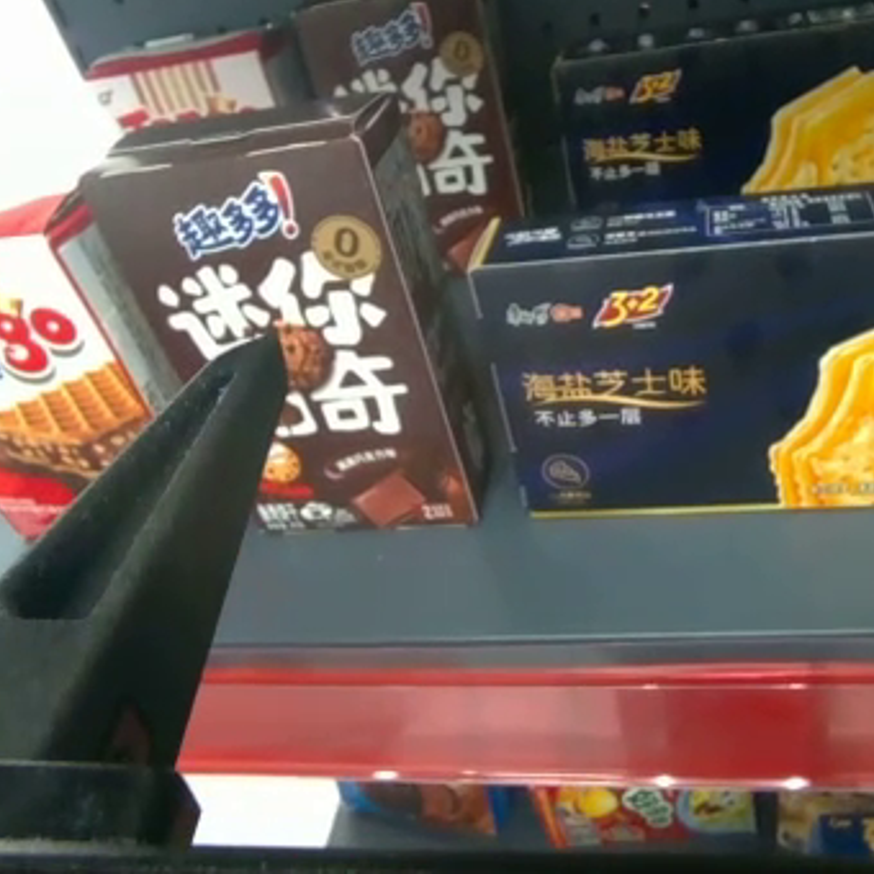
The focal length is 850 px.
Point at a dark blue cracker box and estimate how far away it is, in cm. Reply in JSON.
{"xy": [726, 335], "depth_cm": 25.2}
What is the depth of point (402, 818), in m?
0.651
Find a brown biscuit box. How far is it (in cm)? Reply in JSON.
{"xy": [255, 206], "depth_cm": 23.7}
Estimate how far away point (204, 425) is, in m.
0.106
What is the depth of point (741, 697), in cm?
25.0
